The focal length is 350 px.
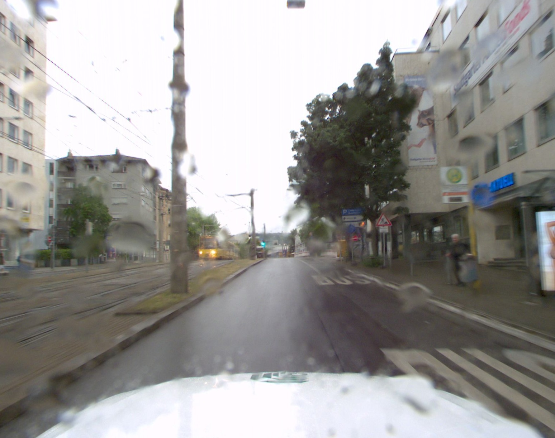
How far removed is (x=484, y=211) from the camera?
738 inches

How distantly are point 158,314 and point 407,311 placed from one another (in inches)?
203

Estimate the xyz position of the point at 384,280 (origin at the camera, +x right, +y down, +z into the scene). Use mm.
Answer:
(4019, 2305, 12975)

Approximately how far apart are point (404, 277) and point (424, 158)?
1281cm

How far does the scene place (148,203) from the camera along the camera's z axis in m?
65.9

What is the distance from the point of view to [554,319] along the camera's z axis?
5.52 m

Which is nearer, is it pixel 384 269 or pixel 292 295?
pixel 292 295

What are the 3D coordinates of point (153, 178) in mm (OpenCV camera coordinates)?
(-25381, -8013, 71423)

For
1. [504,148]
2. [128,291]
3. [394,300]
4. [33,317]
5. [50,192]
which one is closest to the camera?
[33,317]

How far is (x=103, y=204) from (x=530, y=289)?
55710mm

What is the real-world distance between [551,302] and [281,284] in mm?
7820

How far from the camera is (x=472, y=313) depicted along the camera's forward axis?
6.88 m

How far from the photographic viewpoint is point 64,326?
6.21 meters

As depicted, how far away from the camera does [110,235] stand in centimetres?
4881

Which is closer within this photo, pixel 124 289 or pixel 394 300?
pixel 394 300

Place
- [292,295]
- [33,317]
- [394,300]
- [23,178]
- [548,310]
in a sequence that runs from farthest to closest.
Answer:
[23,178]
[292,295]
[394,300]
[33,317]
[548,310]

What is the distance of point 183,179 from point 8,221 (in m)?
25.0

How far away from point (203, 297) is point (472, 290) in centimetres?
714

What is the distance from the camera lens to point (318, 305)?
801 centimetres

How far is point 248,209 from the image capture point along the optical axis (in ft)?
124

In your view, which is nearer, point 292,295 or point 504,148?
point 292,295

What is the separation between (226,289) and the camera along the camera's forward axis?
1156 cm

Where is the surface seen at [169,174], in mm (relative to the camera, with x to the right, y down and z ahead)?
(-3278, -1310, 10601)
